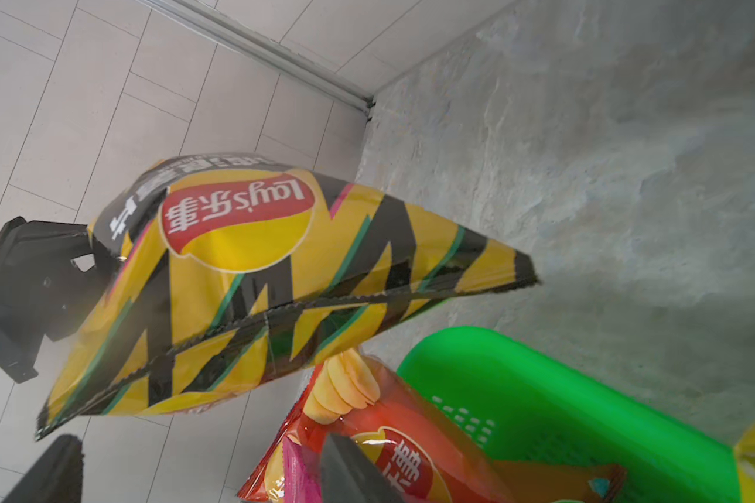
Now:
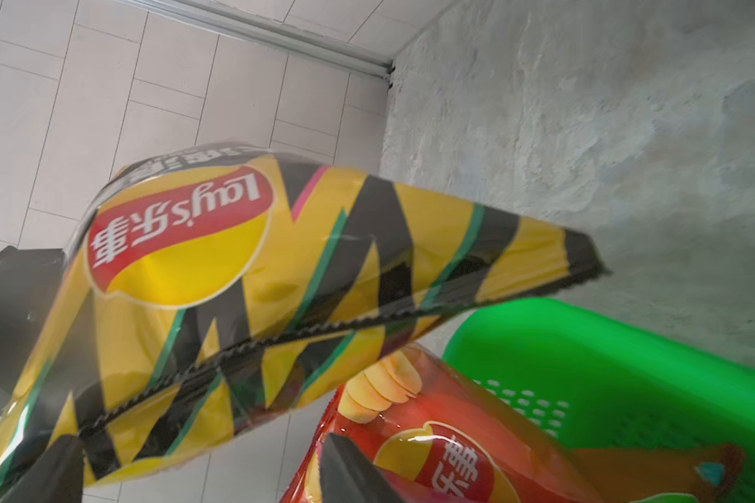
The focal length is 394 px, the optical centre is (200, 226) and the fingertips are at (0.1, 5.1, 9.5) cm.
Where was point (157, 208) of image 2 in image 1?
[221, 194]
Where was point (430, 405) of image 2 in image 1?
[385, 412]
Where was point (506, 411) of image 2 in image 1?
[446, 423]
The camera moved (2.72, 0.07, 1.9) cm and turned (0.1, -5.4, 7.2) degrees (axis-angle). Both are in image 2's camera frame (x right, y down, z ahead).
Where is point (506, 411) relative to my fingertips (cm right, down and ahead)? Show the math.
Match in image 1: (446, 423)
Lens distortion: small, but non-square pixels can throw off triangulation
Estimated depth ≈ 23.2 cm
Right of the camera ≈ 18.1 cm
Down from the camera ≈ 10.1 cm
From the fingertips = (right, down, depth) - fingertips = (18.1, 10.1, 23.2) - (0.1, 5.1, 9.5) = (18.0, 5.0, 13.7) cm
Would the fingertips close on that exact spot? no
